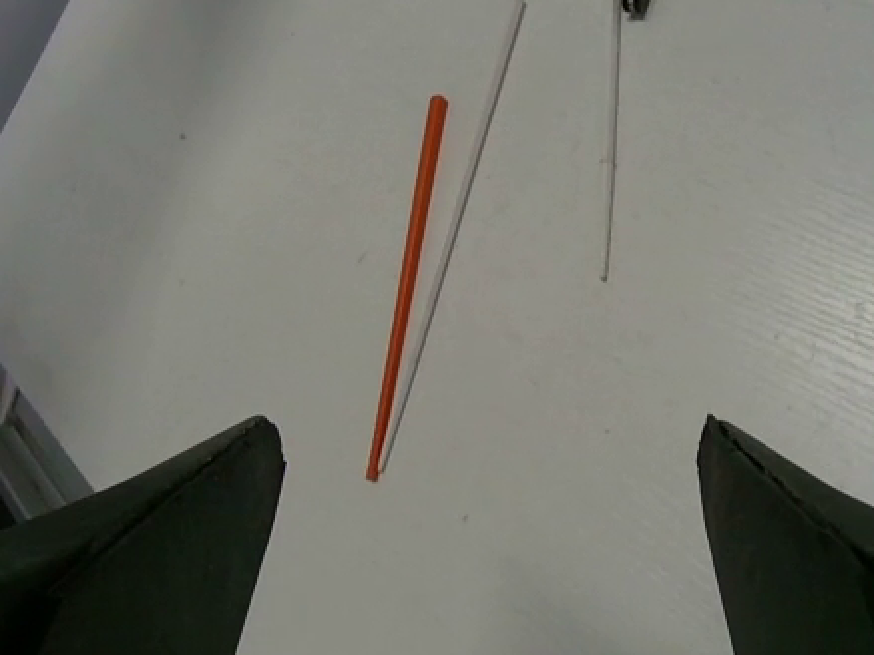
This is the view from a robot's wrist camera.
remaining TCP advance to the red chopstick (mm) = 245
left or right from the fingertips to the red chopstick = left
